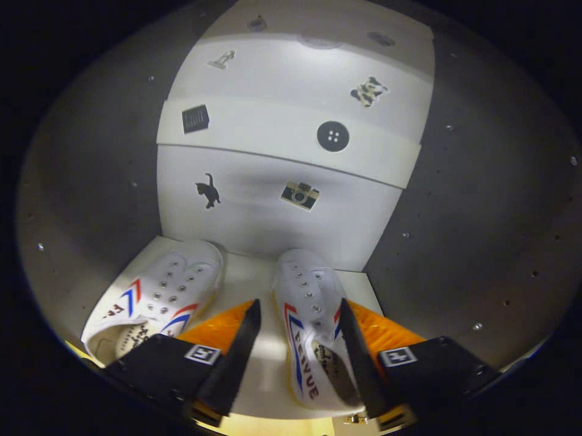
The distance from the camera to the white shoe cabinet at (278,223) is 26.4 cm.
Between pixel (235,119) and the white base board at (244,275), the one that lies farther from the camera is the white base board at (244,275).
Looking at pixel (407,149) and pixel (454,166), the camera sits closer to pixel (454,166).
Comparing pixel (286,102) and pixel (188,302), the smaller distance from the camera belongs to pixel (188,302).
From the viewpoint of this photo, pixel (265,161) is 22.7 cm away.
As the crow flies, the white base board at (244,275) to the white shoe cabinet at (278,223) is 9.2 cm.
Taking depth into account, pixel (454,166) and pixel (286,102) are 19.9 cm apart.
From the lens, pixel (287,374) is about 12.6 cm away.
